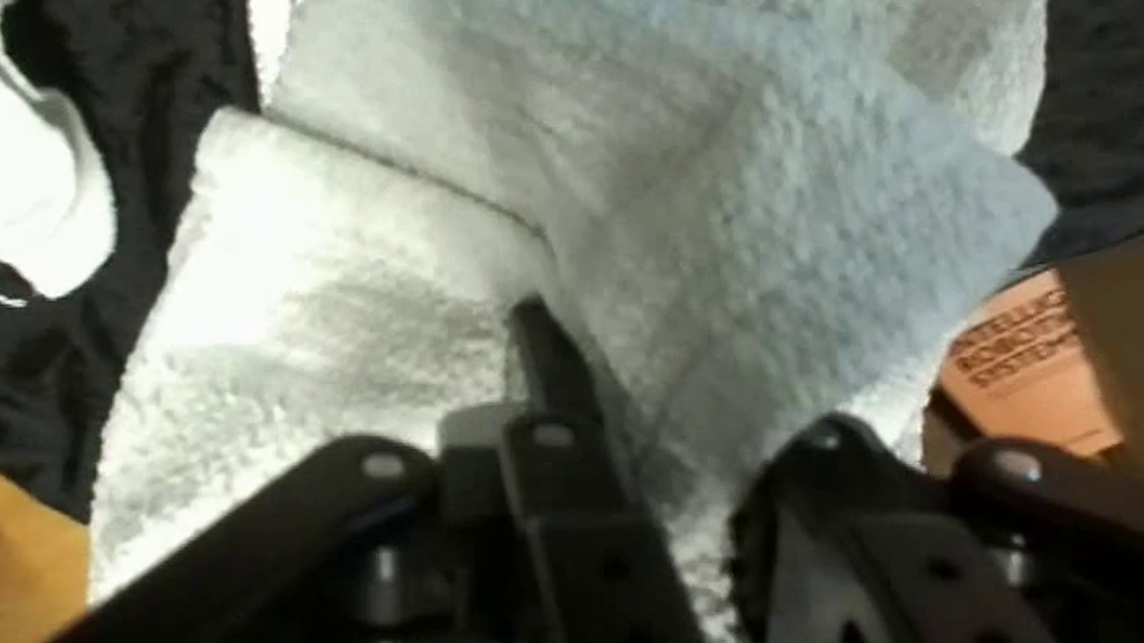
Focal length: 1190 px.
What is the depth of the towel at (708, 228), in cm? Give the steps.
True size: about 11.2 cm
Edge pixels: (193, 185), (1027, 256)
Apparent size = sqrt((1027 - 193)^2 + (256 - 185)^2) = 837 px
Depth = focal length * true size / apparent size = 1190 * 11.2 / 837 = 15.9 cm
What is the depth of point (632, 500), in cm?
11.4
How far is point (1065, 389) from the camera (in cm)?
101.3
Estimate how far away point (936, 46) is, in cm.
15.5
